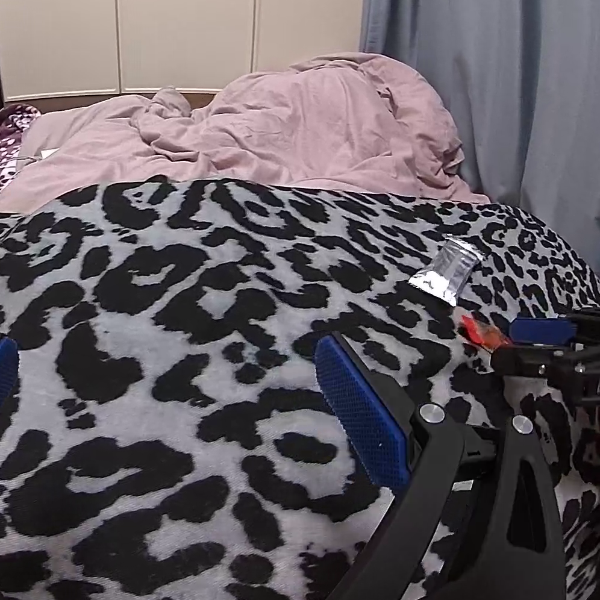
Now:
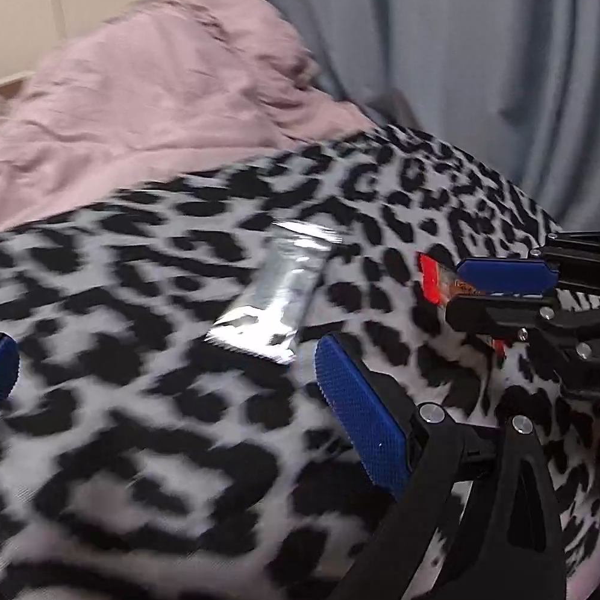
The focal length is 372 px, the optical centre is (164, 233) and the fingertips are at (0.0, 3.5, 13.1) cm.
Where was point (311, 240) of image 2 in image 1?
[468, 252]
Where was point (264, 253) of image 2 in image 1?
[439, 252]
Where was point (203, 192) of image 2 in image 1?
[398, 208]
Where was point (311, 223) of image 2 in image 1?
[467, 243]
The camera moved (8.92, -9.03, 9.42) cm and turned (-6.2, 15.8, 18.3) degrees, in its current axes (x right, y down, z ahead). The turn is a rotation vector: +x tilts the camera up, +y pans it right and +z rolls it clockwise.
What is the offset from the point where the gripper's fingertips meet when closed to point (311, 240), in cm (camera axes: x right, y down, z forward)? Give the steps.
Match in image 1: (468, 252)
Lens distortion: too large to triangulate
Depth by eye ~ 20.9 cm
Right of the camera ~ 8.7 cm
Down from the camera ~ 0.4 cm
From the fingertips = (right, down, depth) - fingertips = (8.7, 0.4, 20.9) - (0.0, 3.5, 13.1) = (8.7, -3.1, 7.8) cm
Would closing now pinch that exact spot? no
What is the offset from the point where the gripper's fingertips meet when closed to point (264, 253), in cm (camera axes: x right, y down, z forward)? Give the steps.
Match in image 1: (439, 252)
Lens distortion: too large to triangulate
Depth by eye ~ 21.8 cm
Right of the camera ~ 6.1 cm
Down from the camera ~ 1.2 cm
From the fingertips = (right, down, depth) - fingertips = (6.1, 1.2, 21.8) - (0.0, 3.5, 13.1) = (6.1, -2.3, 8.7) cm
Would closing now pinch that exact spot? no
